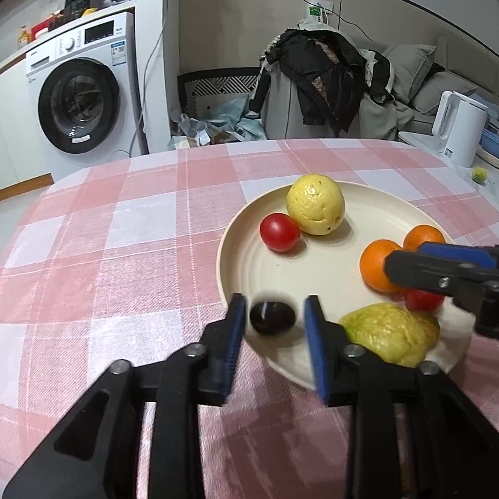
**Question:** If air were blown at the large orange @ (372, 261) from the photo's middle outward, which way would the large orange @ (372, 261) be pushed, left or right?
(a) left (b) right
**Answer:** (b) right

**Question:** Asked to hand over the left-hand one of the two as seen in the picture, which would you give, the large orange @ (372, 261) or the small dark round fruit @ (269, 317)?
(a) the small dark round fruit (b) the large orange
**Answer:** (a) the small dark round fruit

